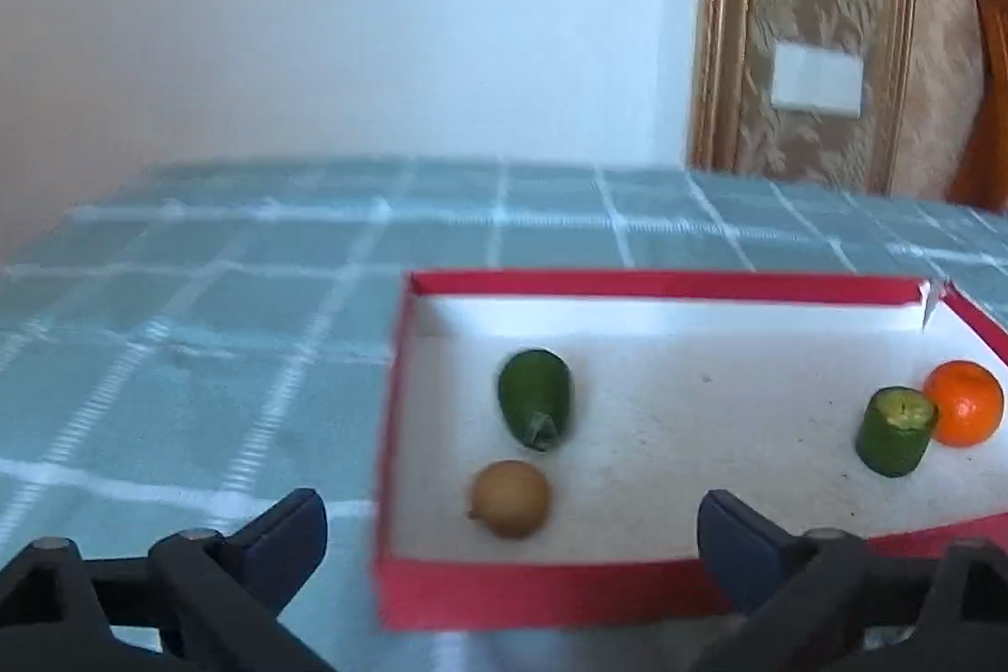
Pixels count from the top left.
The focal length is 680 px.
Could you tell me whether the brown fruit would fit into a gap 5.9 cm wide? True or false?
true
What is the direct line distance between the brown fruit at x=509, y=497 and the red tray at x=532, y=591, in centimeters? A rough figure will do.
4
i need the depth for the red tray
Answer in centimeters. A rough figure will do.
17
